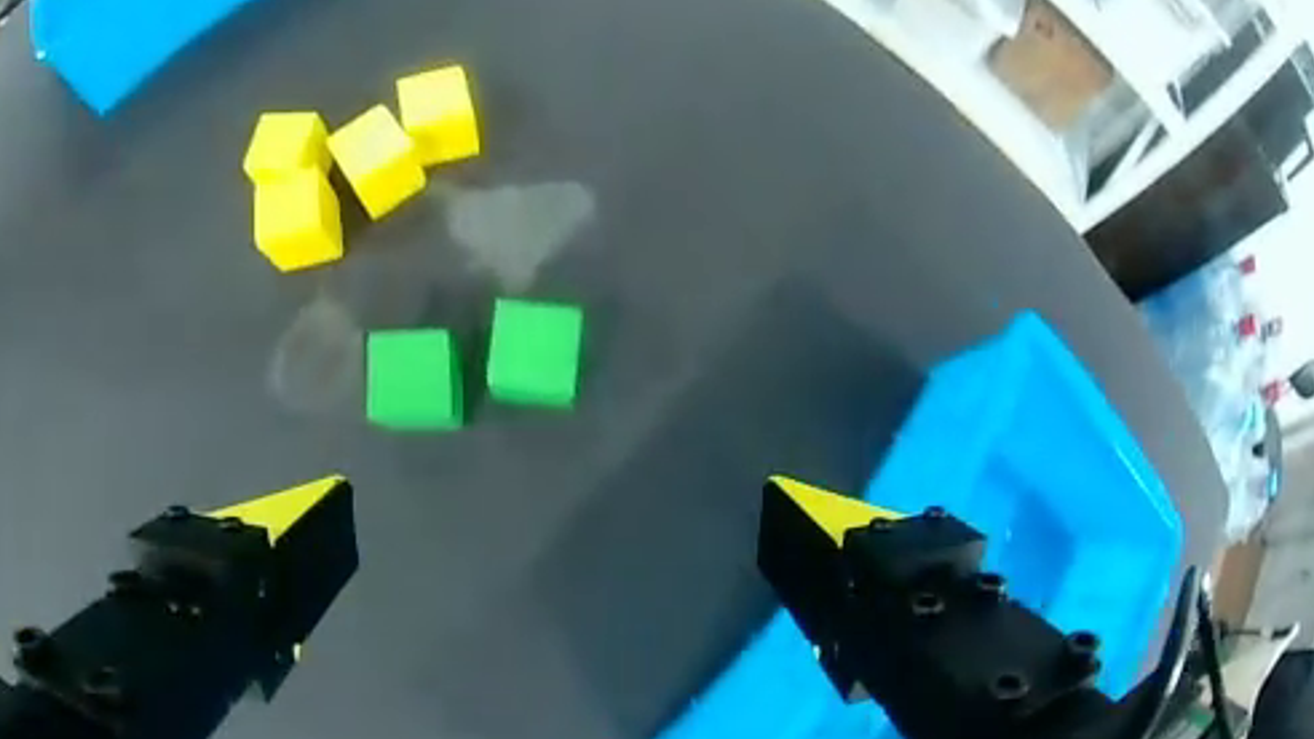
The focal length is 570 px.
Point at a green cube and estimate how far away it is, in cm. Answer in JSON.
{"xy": [539, 336], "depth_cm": 19.0}
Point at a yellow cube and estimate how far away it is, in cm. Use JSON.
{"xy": [437, 108], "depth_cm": 22.5}
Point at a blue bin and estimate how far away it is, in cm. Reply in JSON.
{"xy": [1015, 440], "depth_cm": 19.4}
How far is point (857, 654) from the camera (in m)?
0.06
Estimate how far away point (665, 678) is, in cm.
17.3
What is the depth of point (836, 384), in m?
0.22
